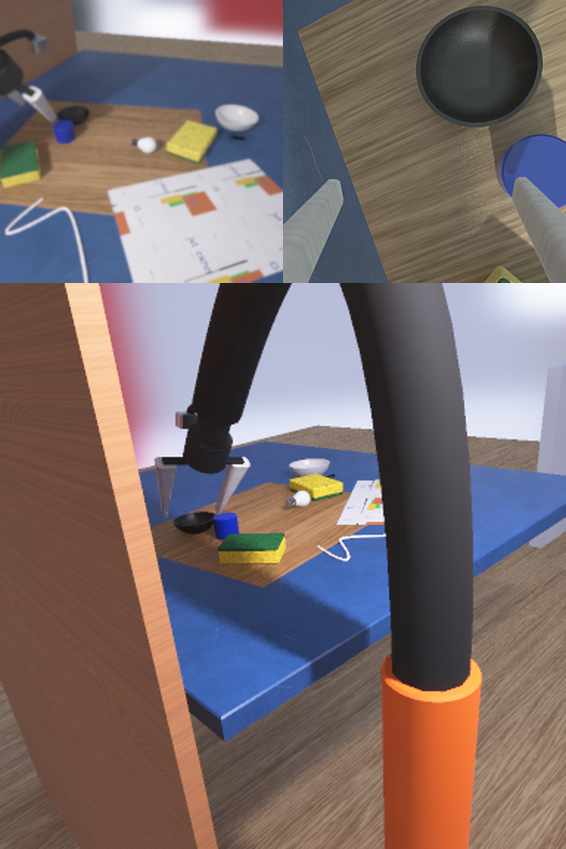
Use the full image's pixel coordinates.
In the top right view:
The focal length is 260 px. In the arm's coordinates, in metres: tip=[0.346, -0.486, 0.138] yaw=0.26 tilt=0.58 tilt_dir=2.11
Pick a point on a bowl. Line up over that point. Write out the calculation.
Bowl: at (479, 66)
Where the gripper would land: (441, 183)
Gap right in the image: about 0.029 m
Gap up in the image: about 0.084 m
Image right, in the arm's axes = (cos(yaw), sin(yaw)) = (cos(0.26), sin(0.26)) = (0.966, 0.257)
Image up, in the arm's axes = (-sin(yaw), cos(yaw)) = (-0.257, 0.966)
Move = gap right * image right + gap up * image up = 0.029 * (0.966, 0.257) + 0.084 * (-0.257, 0.966) = (0.006, 0.089) m
Goal = tip + move = (0.346, -0.486) + (0.006, 0.089) = (0.352, -0.397) m
Distance to move = sqrt(0.006^2 + 0.089^2) = 0.089 m
Lined up before moving (within 0.02 m)? 0.089 >= 0.02, so no
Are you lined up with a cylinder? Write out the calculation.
Cylinder: at (542, 167)
Where the gripper would land: (441, 183)
Gap right in the image: about 0.061 m
Gap up in the image: about 0.012 m
Image right, in the arm's axes = (cos(yaw), sin(yaw)) = (cos(0.26), sin(0.26)) = (0.966, 0.257)
Image up, in the arm's axes = (-sin(yaw), cos(yaw)) = (-0.257, 0.966)
Move = gap right * image right + gap up * image up = 0.061 * (0.966, 0.257) + 0.012 * (-0.257, 0.966) = (0.056, 0.027) m
Goal = tip + move = (0.346, -0.486) + (0.056, 0.027) = (0.402, -0.459) m
Distance to move = sqrt(0.056^2 + 0.027^2) = 0.062 m
Lined up (within 0.02 m)? 0.062 >= 0.02, so no
